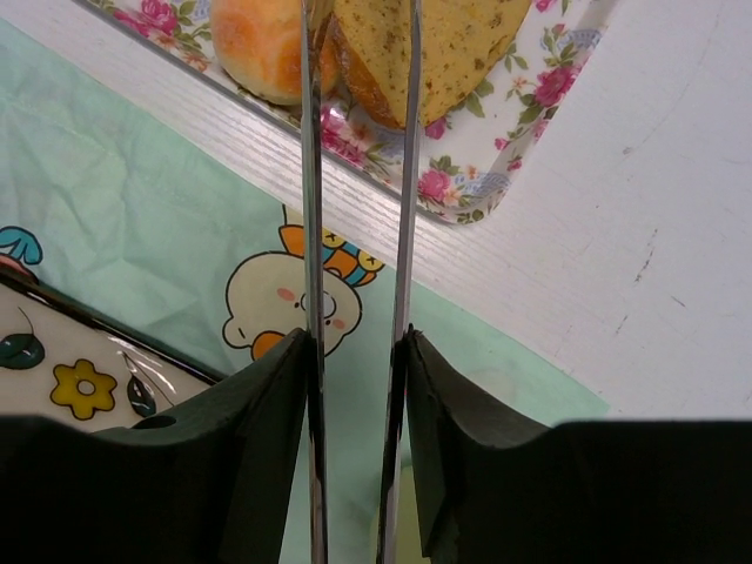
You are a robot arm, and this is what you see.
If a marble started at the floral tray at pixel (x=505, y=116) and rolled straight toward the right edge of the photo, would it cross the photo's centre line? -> no
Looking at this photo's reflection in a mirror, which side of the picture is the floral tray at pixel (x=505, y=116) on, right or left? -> left
